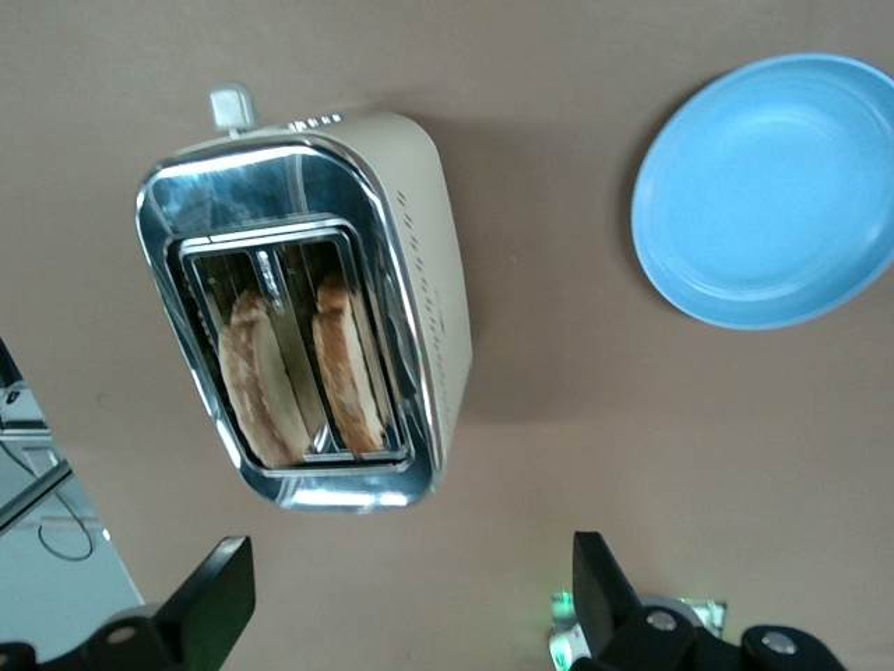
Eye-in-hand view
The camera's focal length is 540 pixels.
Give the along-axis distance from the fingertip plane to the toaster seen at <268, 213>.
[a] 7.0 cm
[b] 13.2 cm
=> [b]
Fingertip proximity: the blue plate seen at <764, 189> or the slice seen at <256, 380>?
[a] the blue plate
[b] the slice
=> [b]
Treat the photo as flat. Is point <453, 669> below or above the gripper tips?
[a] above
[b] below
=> [b]
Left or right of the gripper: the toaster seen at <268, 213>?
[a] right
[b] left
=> [b]
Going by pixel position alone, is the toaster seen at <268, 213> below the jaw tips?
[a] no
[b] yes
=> [a]
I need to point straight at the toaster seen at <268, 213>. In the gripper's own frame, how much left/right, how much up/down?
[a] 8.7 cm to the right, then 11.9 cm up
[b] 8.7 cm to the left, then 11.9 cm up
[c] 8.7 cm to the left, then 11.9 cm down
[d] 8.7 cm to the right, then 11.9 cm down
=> [b]
